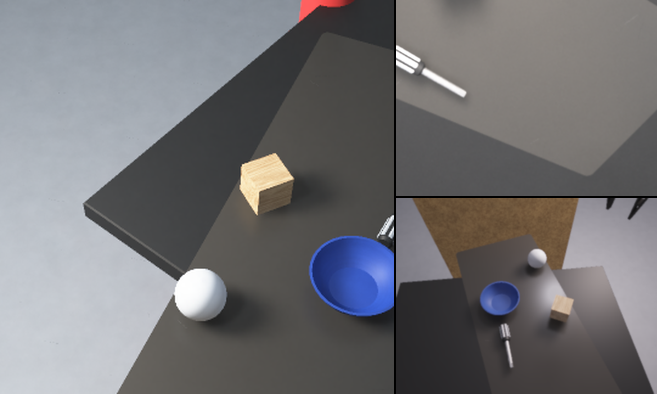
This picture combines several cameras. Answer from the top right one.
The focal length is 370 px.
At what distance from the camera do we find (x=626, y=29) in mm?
468

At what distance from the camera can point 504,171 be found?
59.7 cm

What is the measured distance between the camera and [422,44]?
462 millimetres

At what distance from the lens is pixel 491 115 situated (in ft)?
1.74

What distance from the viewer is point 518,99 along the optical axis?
20.38 inches
